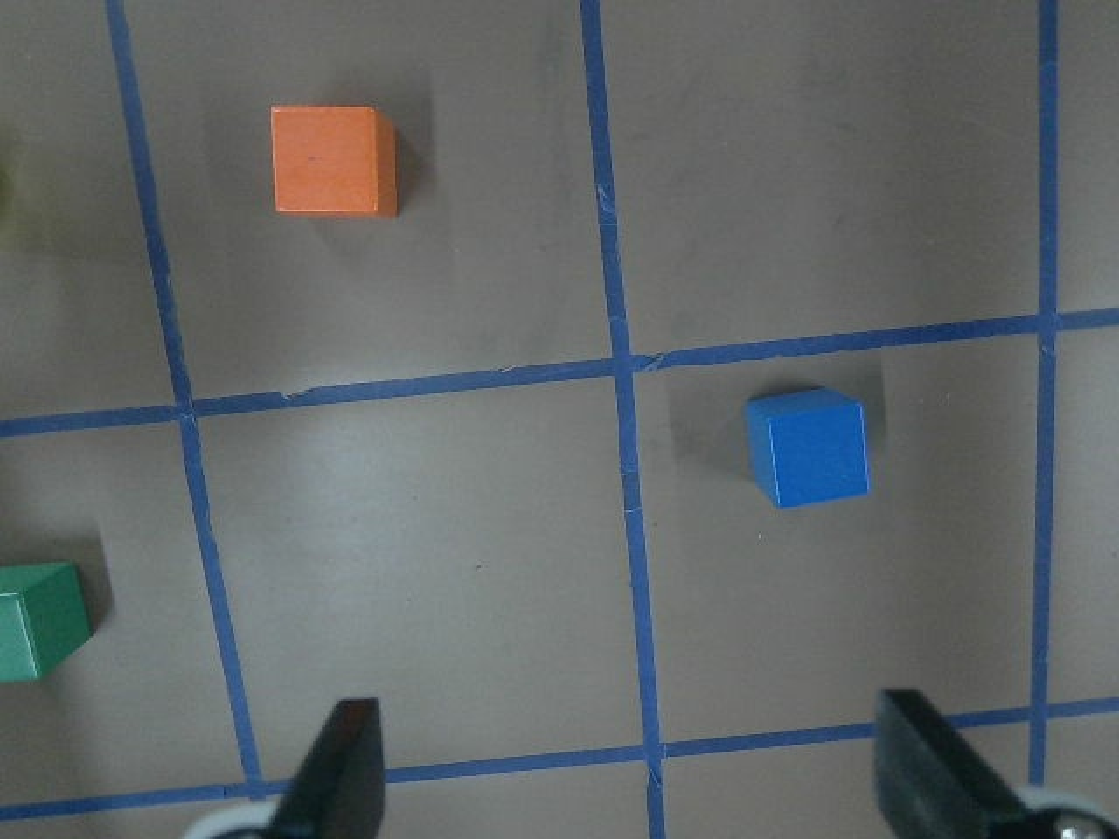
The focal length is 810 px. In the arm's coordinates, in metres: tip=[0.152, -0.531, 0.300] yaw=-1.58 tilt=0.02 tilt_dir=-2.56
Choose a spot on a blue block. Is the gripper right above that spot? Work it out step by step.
Blue block: pixel (810, 432)
Spot straight below the gripper: (580, 455)
Error right in the image ≈ 0.115 m
Error up in the image ≈ 0.017 m
Image right, in the arm's axes = (cos(yaw), sin(yaw)) = (cos(-1.58), sin(-1.58)) = (-0.009, -1.000)
Image up, in the arm's axes = (-sin(yaw), cos(yaw)) = (1.000, -0.009)
Move = error right × image right + error up × image up = 0.115 × (-0.009, -1.000) + 0.017 × (1.000, -0.009) = (0.016, -0.115) m
Goal = tip + move = (0.152, -0.531) + (0.016, -0.115) = (0.168, -0.646) m
Length of the move = √(0.016² + (-0.115)²) = 0.116 m
Lined up (within 0.02 m)? 0.116 ≥ 0.02, so no
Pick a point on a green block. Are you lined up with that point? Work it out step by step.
Green block: pixel (44, 624)
Spot straight below the gripper: (580, 455)
Error right in the image ≈ -0.291 m
Error up in the image ≈ -0.081 m
Image right, in the arm's axes = (cos(yaw), sin(yaw)) = (cos(-1.58), sin(-1.58)) = (-0.009, -1.000)
Image up, in the arm's axes = (-sin(yaw), cos(yaw)) = (1.000, -0.009)
Move = error right × image right + error up × image up = -0.291 × (-0.009, -1.000) + (-0.081) × (1.000, -0.009) = (-0.078, 0.292) m
Goal = tip + move = (0.152, -0.531) + (-0.078, 0.292) = (0.074, -0.239) m
Length of the move = √((-0.078)² + 0.292²) = 0.302 m
Lined up (within 0.02 m)? 0.302 ≥ 0.02, so no
